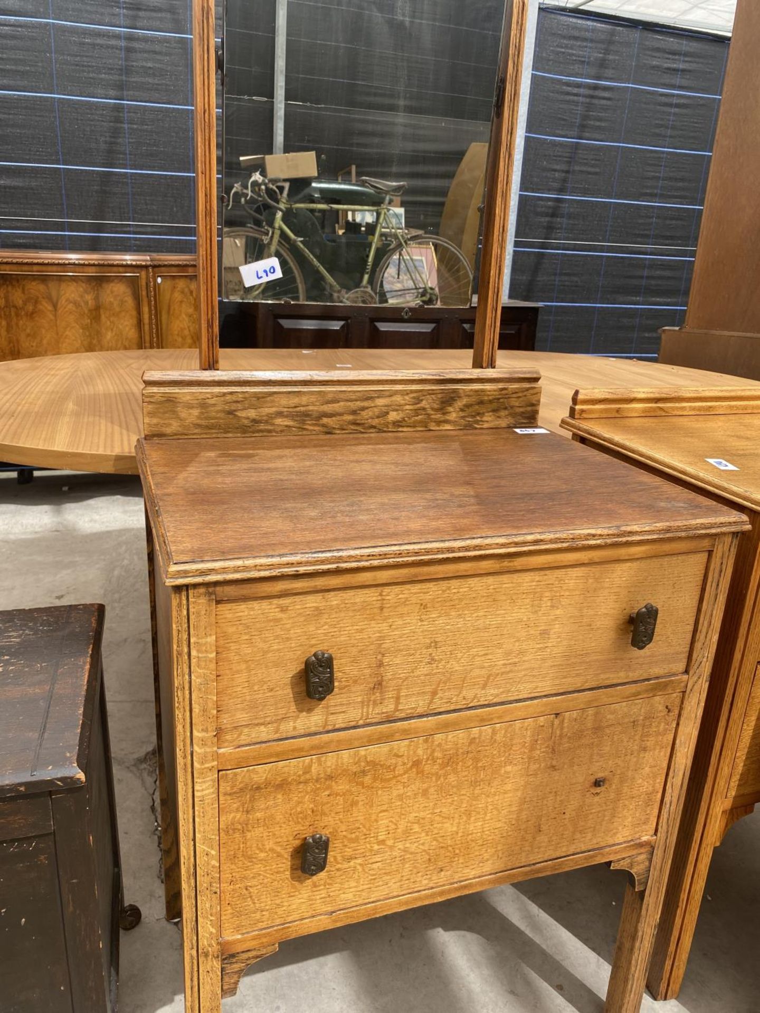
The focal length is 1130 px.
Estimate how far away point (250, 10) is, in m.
1.747
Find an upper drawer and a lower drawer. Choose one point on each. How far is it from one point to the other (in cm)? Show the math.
Upper drawer: pixel (448, 641), depth ≈ 152.8 cm
Lower drawer: pixel (438, 808), depth ≈ 161.0 cm
Offset across the image ≈ 24.6 cm
Depth offset = 161.0 - 152.8 = 8.2 cm
Total distance = √(offset across the image² + depth offset²) = √(24.6² + 8.2²) = 25.9 cm
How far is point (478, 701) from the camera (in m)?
1.575
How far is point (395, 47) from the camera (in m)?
1.842
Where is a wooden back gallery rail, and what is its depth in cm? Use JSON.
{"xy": [334, 400], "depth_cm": 185.2}
